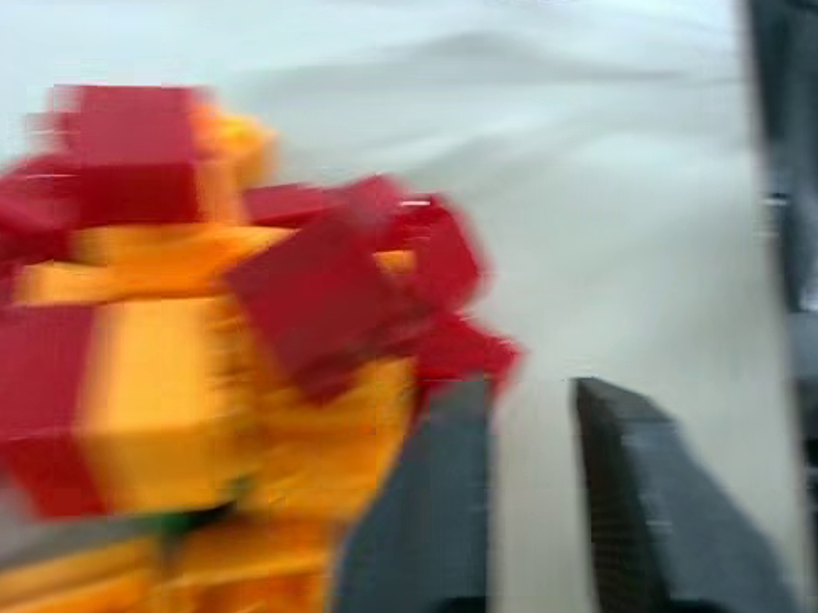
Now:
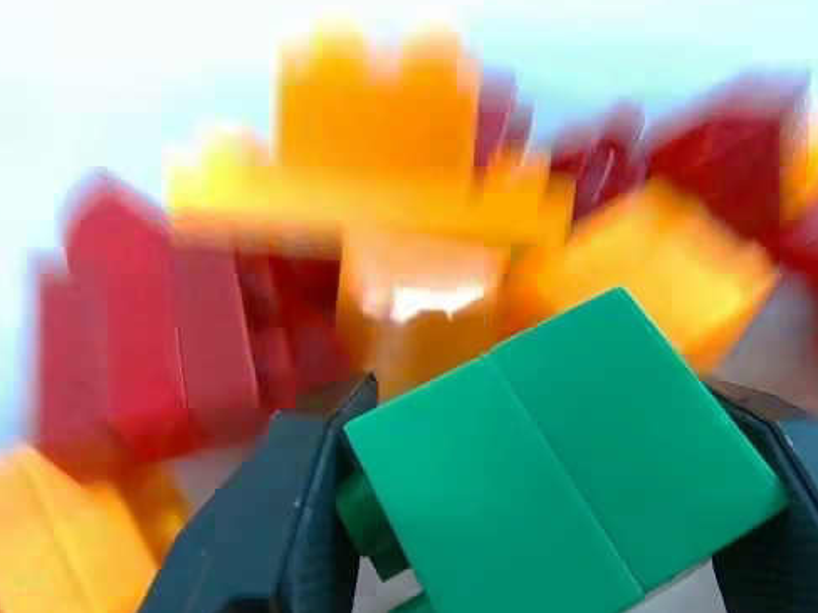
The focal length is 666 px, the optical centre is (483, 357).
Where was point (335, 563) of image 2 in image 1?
on the gripper
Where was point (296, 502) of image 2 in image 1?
on the gripper
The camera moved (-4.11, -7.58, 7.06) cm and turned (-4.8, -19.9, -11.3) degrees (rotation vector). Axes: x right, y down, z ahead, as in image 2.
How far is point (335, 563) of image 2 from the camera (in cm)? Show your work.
Match in image 1: it moves with the camera, so can't triangulate
Estimated depth: about 7.7 cm
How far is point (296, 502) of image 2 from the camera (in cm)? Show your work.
Match in image 1: it moves with the camera, so can't triangulate
Estimated depth: about 6.6 cm
